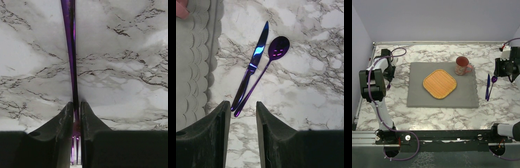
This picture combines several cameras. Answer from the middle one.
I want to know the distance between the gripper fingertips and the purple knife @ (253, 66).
0.203 m.
